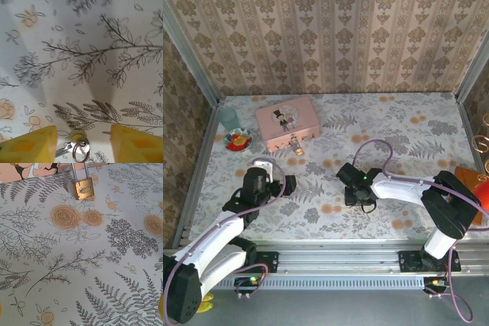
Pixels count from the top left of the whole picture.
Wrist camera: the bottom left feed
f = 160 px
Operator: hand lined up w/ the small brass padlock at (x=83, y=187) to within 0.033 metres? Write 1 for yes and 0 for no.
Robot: 0
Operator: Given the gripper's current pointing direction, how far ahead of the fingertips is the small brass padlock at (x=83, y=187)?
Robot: Roughly 6.8 inches.
